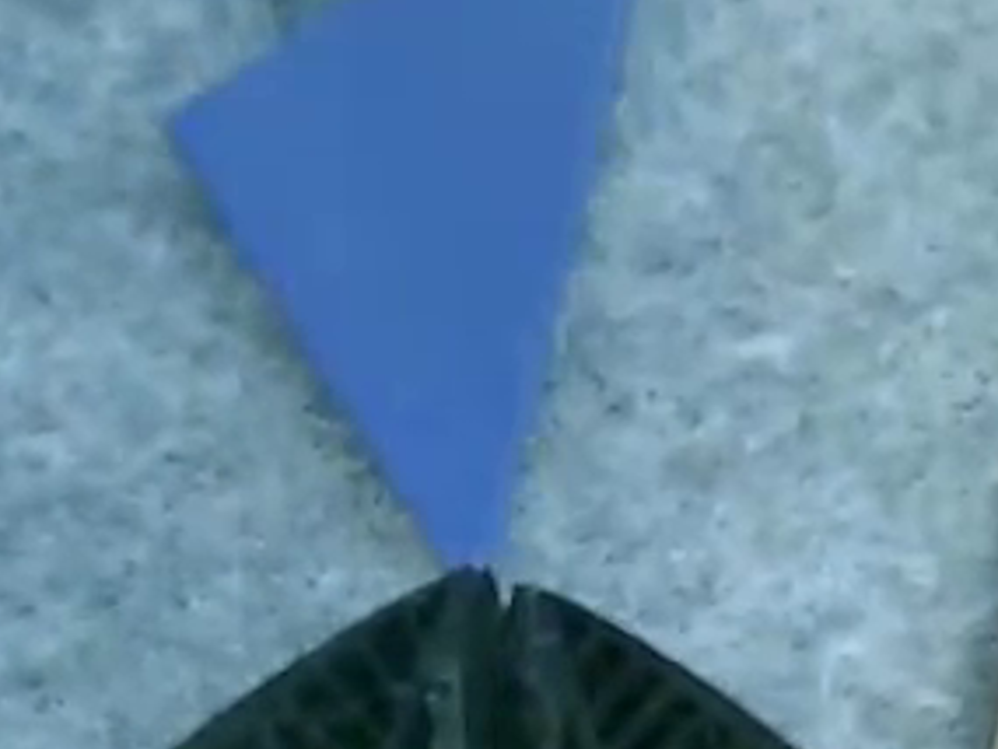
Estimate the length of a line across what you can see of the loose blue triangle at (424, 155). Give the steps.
Real size ≈ 3.4 cm
Endpoints: (193, 95), (586, 198)
Size in the image = √((586 − 193)² + (198 − 95)²) = 406 px
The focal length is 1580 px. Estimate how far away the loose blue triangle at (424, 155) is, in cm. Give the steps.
Depth = focal length × real size ÷ size in the image = 1580 × 3.4 ÷ 406 = 13.2 cm
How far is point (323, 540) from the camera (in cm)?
14.4
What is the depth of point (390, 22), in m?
0.130
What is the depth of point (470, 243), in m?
0.132
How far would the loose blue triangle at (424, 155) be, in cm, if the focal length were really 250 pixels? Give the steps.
Depth = focal length × real size ÷ size in the image = 250 × 3.4 ÷ 406 = 2.1 cm
